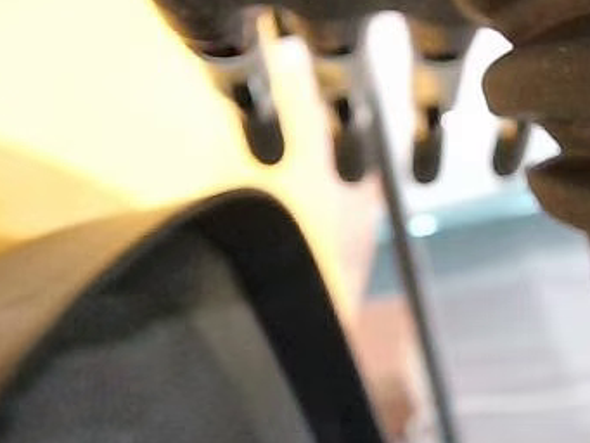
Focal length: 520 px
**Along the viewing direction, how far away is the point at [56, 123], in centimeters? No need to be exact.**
16

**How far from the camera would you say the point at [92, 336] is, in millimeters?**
141

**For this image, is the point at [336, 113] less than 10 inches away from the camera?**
yep

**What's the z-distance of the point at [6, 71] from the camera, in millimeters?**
151

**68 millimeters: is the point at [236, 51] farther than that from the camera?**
yep

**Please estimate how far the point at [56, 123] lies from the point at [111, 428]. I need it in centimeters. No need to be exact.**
9

